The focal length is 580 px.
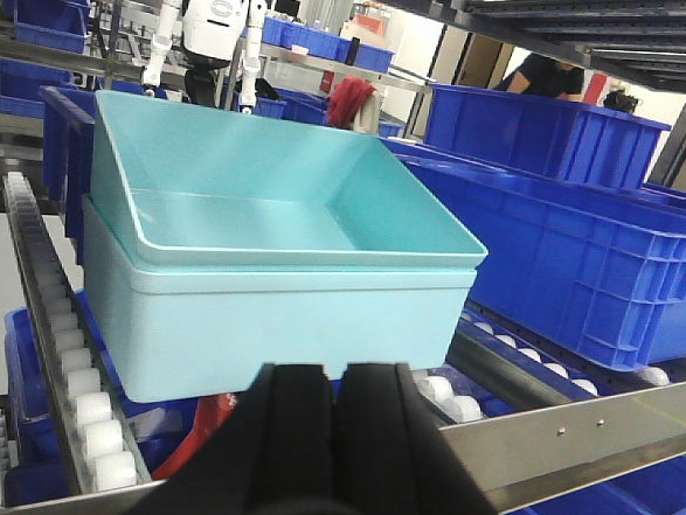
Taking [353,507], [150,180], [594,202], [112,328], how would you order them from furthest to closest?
[594,202], [150,180], [112,328], [353,507]

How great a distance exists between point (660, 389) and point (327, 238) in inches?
14.91

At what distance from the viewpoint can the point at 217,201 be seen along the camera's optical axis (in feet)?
1.980

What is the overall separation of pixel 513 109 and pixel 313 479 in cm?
113.2

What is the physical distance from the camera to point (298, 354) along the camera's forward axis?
0.464 m

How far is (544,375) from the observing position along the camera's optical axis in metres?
0.619

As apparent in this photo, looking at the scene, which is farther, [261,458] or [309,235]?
[309,235]

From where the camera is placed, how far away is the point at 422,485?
8.3cm

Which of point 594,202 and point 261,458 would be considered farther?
point 594,202

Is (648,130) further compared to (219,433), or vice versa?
(648,130)

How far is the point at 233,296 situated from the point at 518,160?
2.848 feet

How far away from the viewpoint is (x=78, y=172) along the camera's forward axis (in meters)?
0.555

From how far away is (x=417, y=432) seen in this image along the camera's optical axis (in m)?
0.095

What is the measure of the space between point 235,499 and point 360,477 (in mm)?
18

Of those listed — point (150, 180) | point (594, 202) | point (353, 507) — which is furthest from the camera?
point (594, 202)

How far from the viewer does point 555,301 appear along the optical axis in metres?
0.699

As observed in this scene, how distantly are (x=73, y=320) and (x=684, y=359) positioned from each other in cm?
74.9

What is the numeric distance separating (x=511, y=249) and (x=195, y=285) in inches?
18.07

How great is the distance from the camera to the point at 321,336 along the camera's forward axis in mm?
454

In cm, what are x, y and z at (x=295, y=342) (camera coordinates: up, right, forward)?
(-6.5, -3.7, 44.3)

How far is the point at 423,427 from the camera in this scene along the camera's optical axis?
0.096m

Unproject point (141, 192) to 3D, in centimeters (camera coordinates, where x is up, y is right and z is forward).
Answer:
(6.3, -19.3, 55.0)

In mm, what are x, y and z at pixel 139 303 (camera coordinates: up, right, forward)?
(-29, -129, 368)
